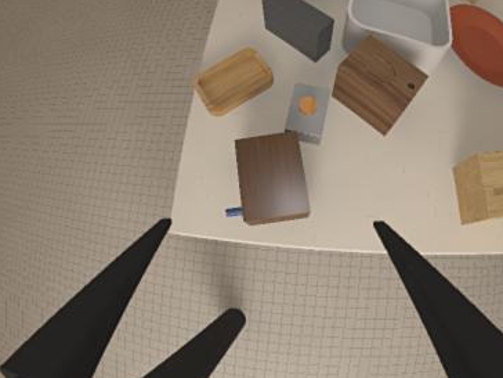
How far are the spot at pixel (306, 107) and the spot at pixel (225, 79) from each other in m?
0.124 m
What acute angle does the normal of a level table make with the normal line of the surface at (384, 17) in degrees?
0°
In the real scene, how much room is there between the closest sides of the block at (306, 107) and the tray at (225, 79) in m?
0.034 m
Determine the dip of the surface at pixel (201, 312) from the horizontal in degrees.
0°
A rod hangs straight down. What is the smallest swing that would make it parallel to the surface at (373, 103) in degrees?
0°
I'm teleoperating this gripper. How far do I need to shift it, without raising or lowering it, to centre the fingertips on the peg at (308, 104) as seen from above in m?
0.156 m
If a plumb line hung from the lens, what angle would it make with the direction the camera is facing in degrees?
14°
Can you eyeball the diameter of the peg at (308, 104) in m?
0.022 m
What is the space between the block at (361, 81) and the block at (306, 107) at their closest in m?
0.008 m
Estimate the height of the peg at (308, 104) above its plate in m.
0.006 m
